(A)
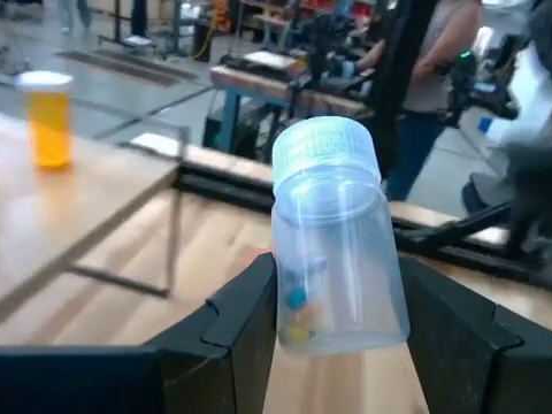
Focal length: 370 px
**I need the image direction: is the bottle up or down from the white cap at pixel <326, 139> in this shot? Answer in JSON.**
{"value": "down"}

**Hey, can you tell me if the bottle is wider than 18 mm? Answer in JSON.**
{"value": true}

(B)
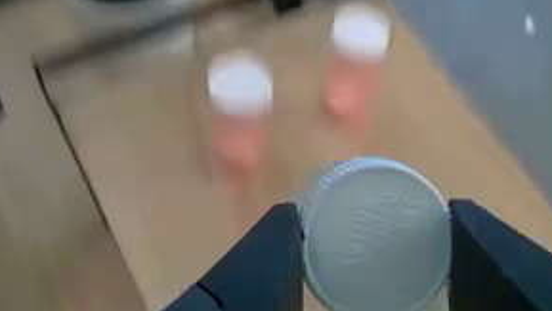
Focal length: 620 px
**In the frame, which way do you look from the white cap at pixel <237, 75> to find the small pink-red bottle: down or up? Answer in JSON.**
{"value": "up"}

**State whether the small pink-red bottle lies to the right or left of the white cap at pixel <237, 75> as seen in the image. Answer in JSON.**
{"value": "right"}

